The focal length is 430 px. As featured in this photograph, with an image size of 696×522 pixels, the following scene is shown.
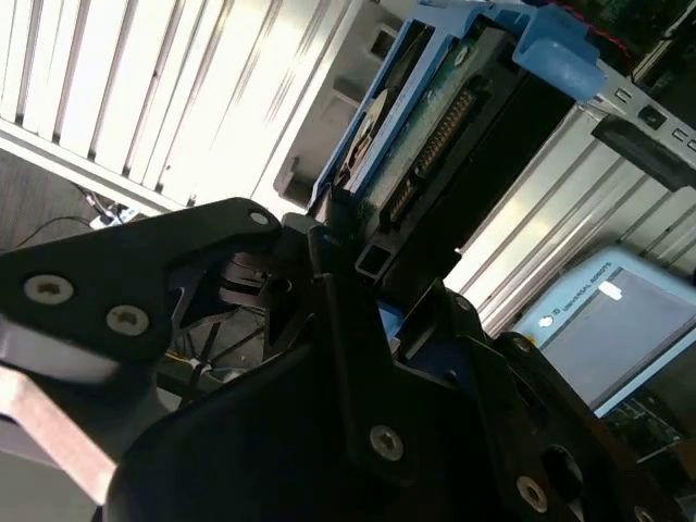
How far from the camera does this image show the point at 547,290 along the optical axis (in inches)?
21.34

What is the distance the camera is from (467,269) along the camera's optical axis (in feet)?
1.838

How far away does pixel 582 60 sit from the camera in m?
0.088

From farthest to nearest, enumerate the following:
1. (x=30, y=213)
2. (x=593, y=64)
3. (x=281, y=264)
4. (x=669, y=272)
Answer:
(x=30, y=213) → (x=669, y=272) → (x=281, y=264) → (x=593, y=64)

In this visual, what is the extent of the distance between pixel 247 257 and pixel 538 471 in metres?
0.076

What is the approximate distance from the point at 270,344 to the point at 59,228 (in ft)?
5.644

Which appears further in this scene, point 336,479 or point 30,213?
point 30,213

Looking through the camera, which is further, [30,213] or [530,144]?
[30,213]

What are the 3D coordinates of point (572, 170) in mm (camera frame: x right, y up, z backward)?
(258, 101, -488)

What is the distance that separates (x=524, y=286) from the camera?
57.3cm

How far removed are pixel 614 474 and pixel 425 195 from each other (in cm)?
7.3

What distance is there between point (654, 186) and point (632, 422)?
1.730 meters

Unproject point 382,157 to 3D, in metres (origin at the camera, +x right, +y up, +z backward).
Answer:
(0.012, 0.035, -0.148)

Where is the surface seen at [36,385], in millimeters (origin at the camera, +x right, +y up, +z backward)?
(-45, -18, -62)

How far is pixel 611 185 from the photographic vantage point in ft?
1.629

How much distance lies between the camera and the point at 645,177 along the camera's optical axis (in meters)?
0.490

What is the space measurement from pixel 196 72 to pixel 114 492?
1.533 feet

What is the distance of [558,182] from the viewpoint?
49.6 cm

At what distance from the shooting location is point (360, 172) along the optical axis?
161mm

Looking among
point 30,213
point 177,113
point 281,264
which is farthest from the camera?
point 30,213

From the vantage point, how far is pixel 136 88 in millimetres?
452

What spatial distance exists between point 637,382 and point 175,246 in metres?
0.721

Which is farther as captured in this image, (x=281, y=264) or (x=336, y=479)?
(x=281, y=264)
